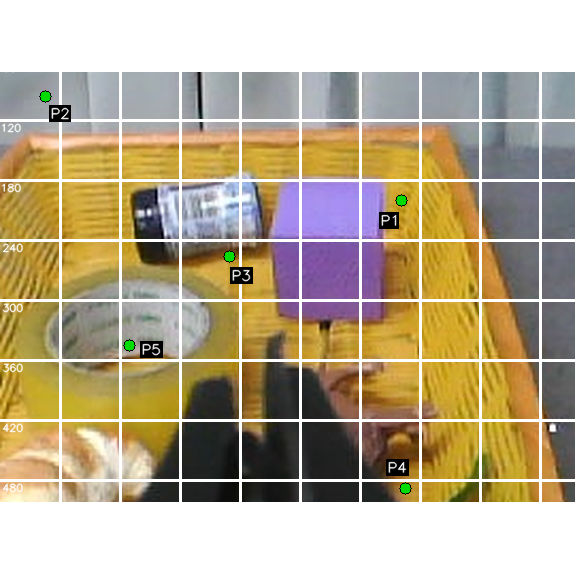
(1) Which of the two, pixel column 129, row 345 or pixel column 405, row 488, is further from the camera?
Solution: pixel column 129, row 345
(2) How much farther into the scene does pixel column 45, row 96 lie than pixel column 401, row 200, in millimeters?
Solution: 151
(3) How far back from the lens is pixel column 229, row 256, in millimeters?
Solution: 657
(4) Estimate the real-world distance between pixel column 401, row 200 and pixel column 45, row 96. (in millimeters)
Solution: 321
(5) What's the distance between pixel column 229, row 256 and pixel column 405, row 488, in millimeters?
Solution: 215
